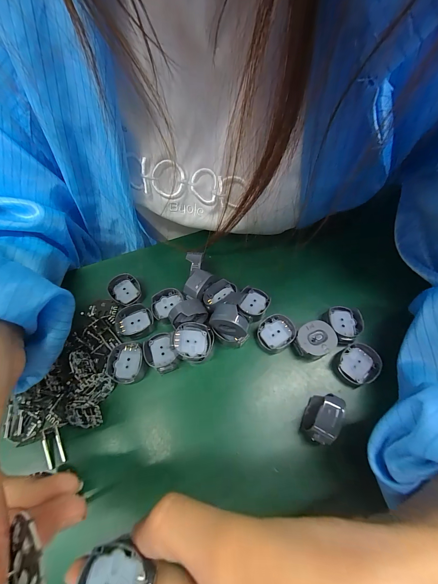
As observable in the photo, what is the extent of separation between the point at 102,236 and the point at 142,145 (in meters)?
0.123

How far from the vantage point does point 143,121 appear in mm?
168

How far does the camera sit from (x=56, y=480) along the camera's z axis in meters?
0.102

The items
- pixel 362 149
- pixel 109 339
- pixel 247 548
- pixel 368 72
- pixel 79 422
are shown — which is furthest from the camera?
pixel 109 339

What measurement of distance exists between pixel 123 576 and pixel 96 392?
0.095 meters

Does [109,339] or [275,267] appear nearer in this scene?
[109,339]

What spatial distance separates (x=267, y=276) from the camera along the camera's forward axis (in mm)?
236

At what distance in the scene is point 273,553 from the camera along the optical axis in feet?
0.225

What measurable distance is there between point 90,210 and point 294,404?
1.007 ft

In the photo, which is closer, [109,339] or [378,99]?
[378,99]

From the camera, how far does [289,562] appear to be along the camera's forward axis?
6.7 centimetres

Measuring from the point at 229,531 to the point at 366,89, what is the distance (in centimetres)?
17.5

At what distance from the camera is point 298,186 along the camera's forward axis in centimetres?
17.2

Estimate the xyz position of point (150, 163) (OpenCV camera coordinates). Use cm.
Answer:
(-5.3, -9.9, 18.6)

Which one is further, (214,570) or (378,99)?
(378,99)

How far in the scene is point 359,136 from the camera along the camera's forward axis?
123 millimetres

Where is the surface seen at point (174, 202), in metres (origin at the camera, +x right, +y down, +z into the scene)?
(-0.039, -0.078, 0.208)

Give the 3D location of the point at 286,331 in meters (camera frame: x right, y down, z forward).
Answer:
(0.052, 0.030, 0.185)

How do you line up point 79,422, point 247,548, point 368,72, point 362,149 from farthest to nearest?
1. point 79,422
2. point 362,149
3. point 368,72
4. point 247,548

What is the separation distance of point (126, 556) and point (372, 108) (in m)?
0.213

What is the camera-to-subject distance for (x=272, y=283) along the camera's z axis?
0.762 feet

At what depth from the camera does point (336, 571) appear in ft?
0.213

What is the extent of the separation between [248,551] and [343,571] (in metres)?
0.026
